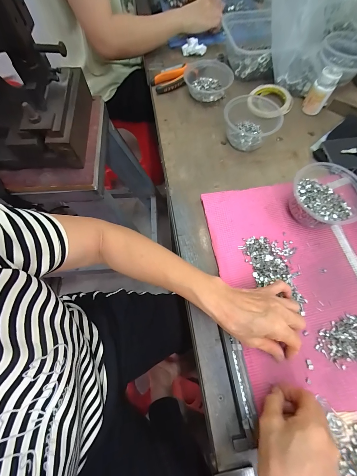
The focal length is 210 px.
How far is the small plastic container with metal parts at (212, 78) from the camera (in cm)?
52.1
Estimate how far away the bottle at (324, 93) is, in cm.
47.3
